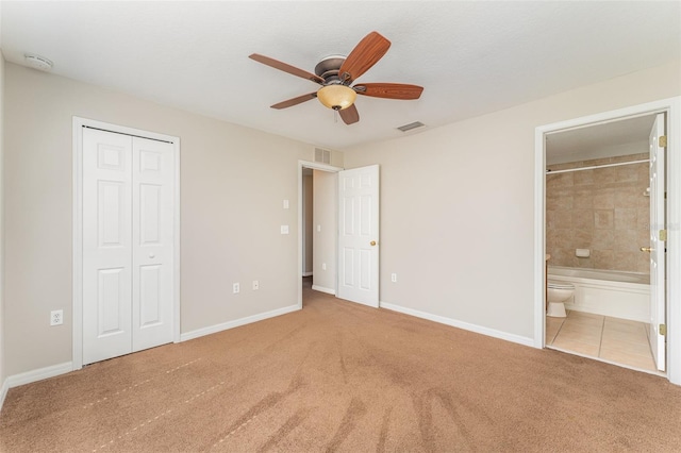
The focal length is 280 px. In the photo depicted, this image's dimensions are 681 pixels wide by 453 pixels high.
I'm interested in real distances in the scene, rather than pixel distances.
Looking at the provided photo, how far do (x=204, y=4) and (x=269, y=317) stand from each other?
10.6ft

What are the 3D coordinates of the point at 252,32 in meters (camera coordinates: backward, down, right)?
(-1.77, -1.21, -0.55)

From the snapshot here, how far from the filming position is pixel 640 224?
4.25 m

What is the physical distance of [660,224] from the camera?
2.26 meters

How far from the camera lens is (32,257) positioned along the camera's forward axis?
7.24ft

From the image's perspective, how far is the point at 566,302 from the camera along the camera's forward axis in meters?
4.01

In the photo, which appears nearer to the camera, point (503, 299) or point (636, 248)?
point (503, 299)

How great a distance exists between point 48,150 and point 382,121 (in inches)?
121

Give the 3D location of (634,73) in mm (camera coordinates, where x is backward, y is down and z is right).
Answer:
(-2293, -1235, 2380)

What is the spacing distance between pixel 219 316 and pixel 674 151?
439 centimetres

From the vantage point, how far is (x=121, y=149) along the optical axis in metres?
2.62

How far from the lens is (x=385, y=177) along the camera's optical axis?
413cm

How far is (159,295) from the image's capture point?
286 centimetres

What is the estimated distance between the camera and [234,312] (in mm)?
3396

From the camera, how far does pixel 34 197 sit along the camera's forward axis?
221 centimetres

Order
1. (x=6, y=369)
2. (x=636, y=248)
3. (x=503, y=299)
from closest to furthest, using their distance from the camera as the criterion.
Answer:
(x=6, y=369), (x=503, y=299), (x=636, y=248)

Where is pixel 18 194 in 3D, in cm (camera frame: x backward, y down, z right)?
(-215, -25, -244)

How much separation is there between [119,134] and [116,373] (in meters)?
2.08

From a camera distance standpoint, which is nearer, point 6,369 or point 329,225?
point 6,369

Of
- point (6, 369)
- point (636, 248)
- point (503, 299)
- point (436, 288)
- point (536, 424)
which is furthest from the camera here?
point (636, 248)

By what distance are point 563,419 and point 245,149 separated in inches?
148

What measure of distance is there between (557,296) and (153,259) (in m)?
4.75

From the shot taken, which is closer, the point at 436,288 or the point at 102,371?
the point at 102,371
